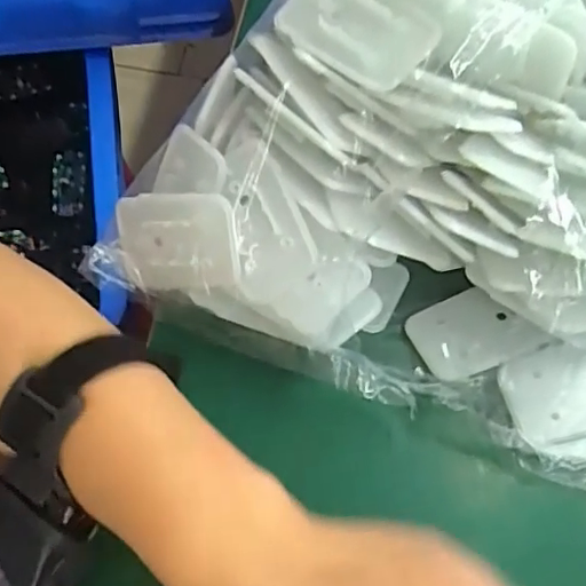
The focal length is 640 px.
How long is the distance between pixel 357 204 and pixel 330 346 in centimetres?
6.6

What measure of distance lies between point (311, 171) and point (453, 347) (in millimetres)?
112

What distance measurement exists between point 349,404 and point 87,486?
0.440 ft

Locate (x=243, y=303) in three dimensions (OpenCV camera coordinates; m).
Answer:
(-0.023, 0.006, 0.298)

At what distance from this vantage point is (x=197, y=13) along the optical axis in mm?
538

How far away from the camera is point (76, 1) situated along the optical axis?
51.1 cm

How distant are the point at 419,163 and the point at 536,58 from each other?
0.063m

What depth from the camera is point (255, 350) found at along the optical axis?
0.305 metres

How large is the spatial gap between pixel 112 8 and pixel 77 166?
0.140m

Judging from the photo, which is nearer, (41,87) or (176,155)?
(176,155)

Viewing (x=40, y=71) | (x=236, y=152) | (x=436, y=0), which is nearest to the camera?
(x=436, y=0)

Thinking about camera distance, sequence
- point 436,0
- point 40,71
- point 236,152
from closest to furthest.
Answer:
point 436,0 < point 236,152 < point 40,71

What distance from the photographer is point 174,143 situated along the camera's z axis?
1.006 feet

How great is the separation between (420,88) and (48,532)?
9.10 inches

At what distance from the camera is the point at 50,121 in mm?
606

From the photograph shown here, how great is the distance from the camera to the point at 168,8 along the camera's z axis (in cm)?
53.1

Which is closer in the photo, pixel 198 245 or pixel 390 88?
pixel 390 88

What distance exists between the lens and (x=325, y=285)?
29.3 cm

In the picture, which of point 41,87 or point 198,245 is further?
point 41,87

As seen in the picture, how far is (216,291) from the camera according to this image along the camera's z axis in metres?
0.303

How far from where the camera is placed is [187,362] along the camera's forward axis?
1.055 feet

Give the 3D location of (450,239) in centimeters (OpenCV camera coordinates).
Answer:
(7.2, -2.4, 29.5)

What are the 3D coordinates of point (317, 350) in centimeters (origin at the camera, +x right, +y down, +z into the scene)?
(1.2, 2.8, 30.1)
